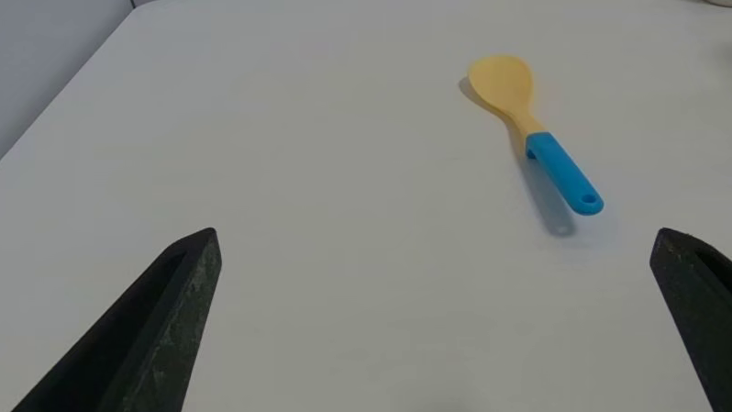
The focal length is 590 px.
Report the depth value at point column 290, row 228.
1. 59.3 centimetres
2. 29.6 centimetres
2.
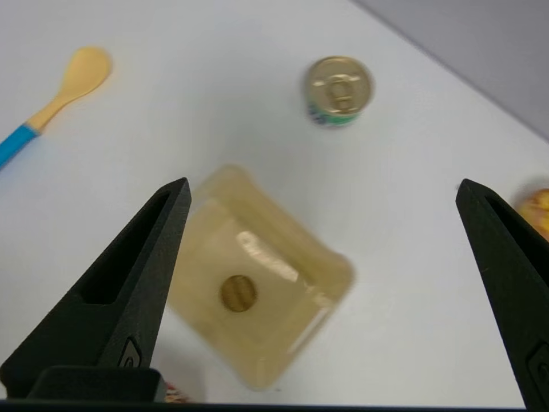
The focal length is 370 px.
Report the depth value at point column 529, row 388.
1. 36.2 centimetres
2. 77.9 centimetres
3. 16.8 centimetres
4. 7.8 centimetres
4.
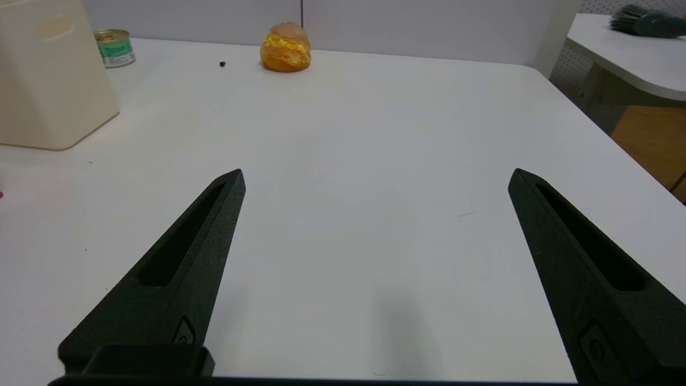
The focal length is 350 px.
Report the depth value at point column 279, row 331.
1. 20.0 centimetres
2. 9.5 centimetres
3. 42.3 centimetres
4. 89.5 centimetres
1.
